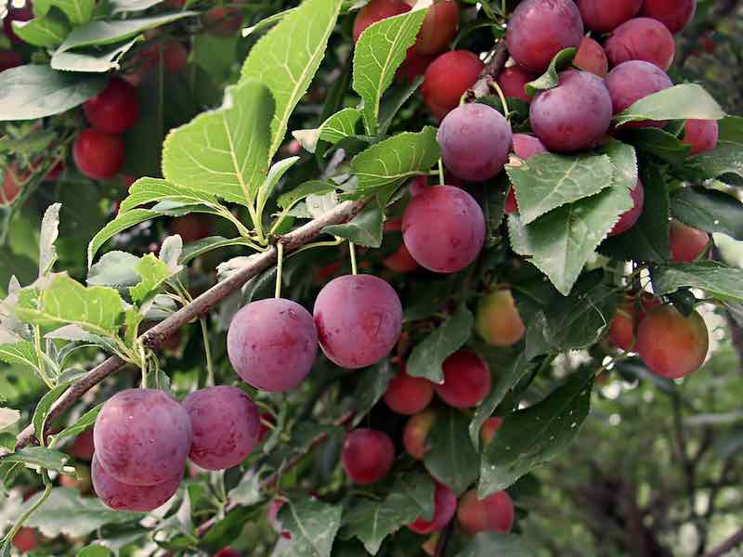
1. Looking at the picture, what's the actual width of the ripe purple plum located at (x=142, y=436) (cm)? Just the number.
3.0
2. What is the real-world size of the green leaf located at (x=116, y=30) at its longest (cm)? Just the number.
6.2
3. How long is the plum cluster located at (x=165, y=442) in actual size (cm)? Just the number.
5.5
4. Could you tell me how long the fruit stem located at (x=279, y=268) is in the real world (cm)? Just the number.
1.8
